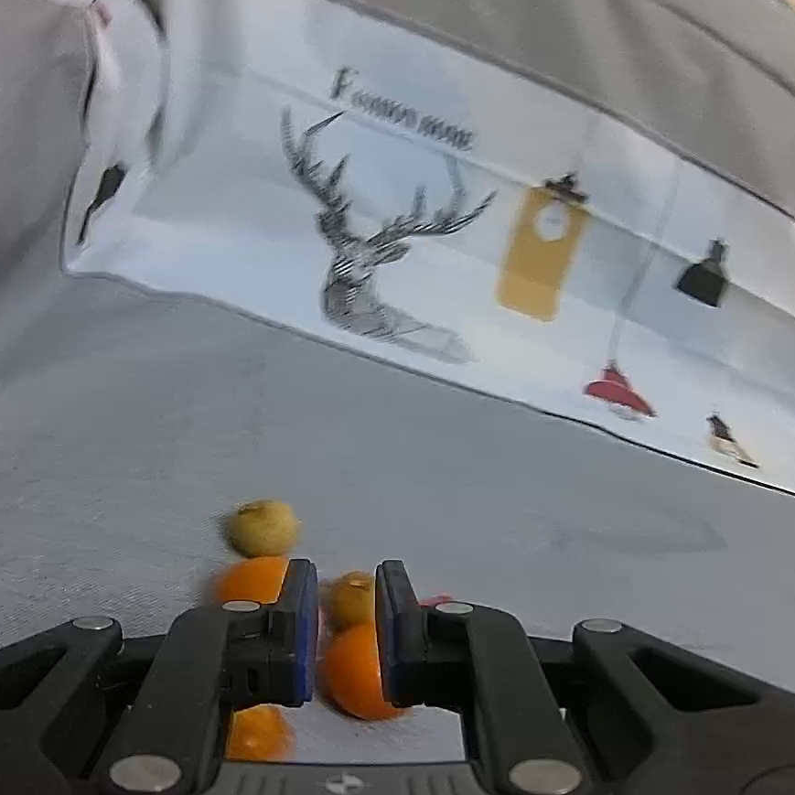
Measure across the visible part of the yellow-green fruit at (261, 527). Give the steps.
True size ≈ 3.0 cm
Edge pixels: (227, 529), (298, 526)
Size in the image = √((298 - 227)² + (529 - 526)²) = 71 px
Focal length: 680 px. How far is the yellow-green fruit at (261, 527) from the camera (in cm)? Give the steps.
Distance from the camera = focal length × true size / size in the image = 680 × 3.0 / 71 = 28.7 cm
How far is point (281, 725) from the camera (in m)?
0.195
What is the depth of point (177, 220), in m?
0.495
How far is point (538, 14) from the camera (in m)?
0.492
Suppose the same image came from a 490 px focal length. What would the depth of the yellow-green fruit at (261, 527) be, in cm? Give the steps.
Distance from the camera = focal length × true size / size in the image = 490 × 3.0 / 71 = 20.7 cm
